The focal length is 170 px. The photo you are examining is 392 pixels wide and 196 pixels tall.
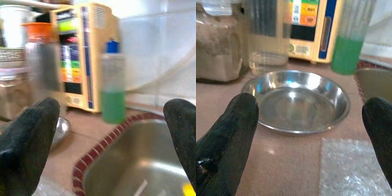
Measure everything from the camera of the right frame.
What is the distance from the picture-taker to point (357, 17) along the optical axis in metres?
0.32

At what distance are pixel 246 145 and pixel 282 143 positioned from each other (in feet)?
0.44

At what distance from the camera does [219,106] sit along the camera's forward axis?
0.26 metres

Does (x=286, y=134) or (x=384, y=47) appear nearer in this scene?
(x=286, y=134)

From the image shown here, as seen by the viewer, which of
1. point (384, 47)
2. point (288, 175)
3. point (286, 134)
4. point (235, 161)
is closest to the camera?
point (235, 161)

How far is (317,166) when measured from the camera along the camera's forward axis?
176 millimetres

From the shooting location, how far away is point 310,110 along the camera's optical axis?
269 mm

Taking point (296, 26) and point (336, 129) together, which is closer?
point (336, 129)

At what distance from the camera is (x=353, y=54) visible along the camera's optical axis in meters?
0.36

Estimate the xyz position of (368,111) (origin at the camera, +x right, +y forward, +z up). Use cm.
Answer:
(4.3, 9.3, -0.8)

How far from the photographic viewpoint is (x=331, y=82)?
0.944 ft

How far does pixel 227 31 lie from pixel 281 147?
197 millimetres

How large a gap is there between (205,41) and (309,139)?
21.5cm

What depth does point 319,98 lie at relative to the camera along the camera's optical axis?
28.9 cm

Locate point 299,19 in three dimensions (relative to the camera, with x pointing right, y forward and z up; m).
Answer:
(0.012, 0.342, 0.165)

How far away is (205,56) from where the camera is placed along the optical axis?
27.3 centimetres

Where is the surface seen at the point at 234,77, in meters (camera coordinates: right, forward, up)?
(-0.109, 0.305, 0.037)

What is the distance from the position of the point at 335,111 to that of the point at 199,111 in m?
0.20

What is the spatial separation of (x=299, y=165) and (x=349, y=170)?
5.4cm

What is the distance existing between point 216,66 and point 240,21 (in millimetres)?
85

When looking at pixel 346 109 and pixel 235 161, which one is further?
pixel 346 109

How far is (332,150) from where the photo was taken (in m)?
0.19

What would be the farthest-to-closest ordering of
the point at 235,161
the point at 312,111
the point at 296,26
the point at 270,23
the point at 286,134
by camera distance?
1. the point at 296,26
2. the point at 270,23
3. the point at 312,111
4. the point at 286,134
5. the point at 235,161
